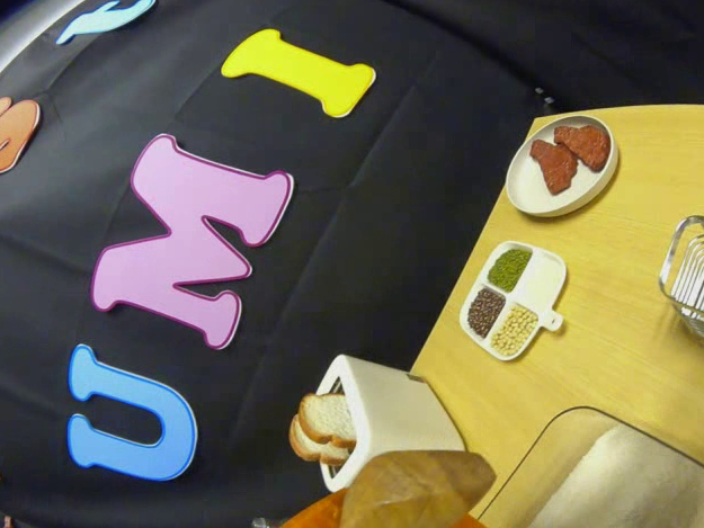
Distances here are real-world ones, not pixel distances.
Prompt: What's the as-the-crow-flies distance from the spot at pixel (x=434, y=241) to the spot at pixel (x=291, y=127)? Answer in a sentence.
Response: Measured point to point, the spot at pixel (x=434, y=241) and the spot at pixel (x=291, y=127) are 14.8 inches apart.

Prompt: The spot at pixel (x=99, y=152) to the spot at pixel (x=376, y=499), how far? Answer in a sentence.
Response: The distance from the spot at pixel (x=99, y=152) to the spot at pixel (x=376, y=499) is 30.4 inches.

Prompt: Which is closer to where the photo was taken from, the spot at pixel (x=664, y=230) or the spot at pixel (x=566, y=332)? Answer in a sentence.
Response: In this photo, of the spot at pixel (x=664, y=230) and the spot at pixel (x=566, y=332), the one closer to the camera is the spot at pixel (x=664, y=230).

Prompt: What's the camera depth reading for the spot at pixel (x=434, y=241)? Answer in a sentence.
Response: Along the camera's viewing axis, the spot at pixel (x=434, y=241) is 27.8 inches out.

